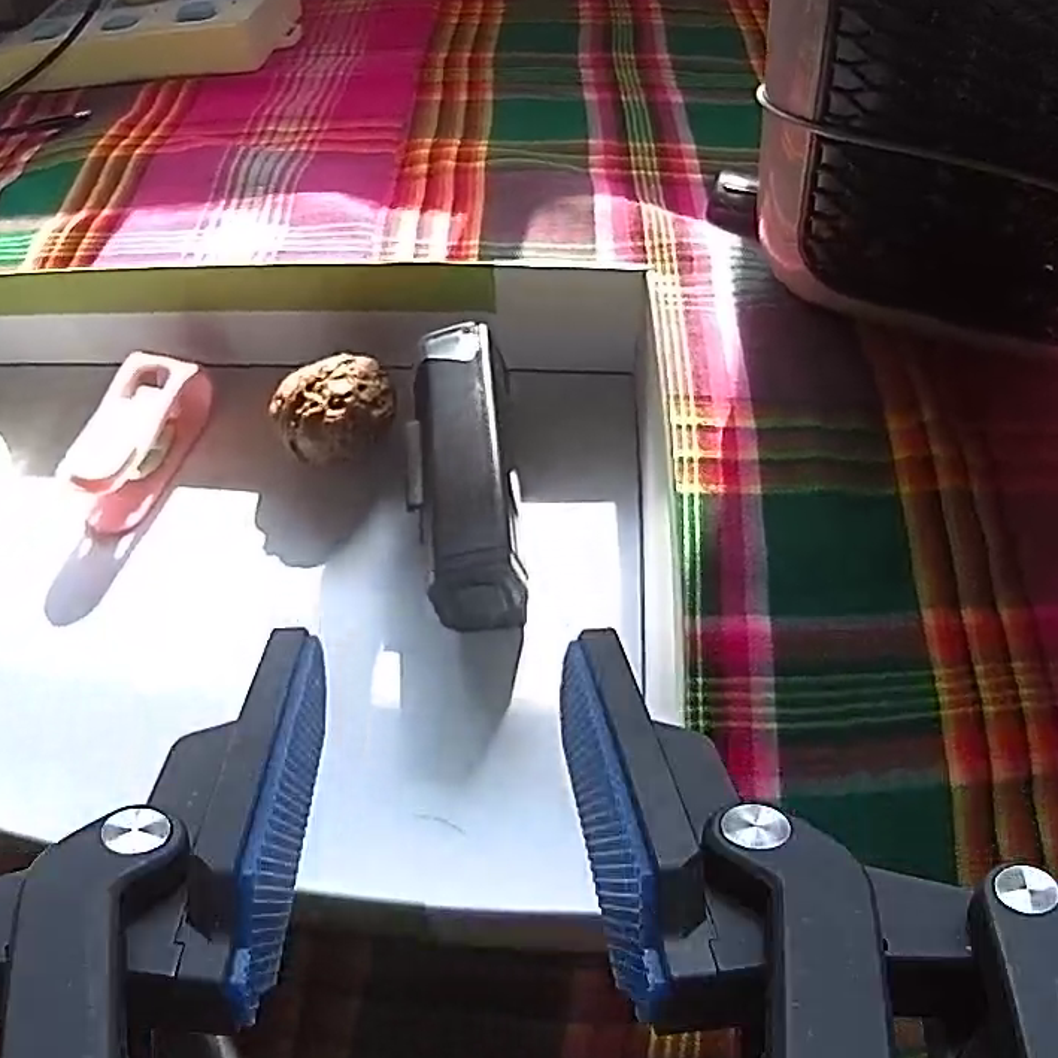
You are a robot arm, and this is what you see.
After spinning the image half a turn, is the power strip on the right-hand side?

yes

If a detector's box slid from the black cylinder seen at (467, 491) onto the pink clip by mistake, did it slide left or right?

left

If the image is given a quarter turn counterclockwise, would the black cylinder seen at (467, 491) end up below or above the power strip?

above

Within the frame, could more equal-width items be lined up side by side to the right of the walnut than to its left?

yes

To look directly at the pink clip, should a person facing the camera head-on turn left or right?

right

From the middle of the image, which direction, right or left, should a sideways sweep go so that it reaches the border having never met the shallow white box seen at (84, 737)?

right

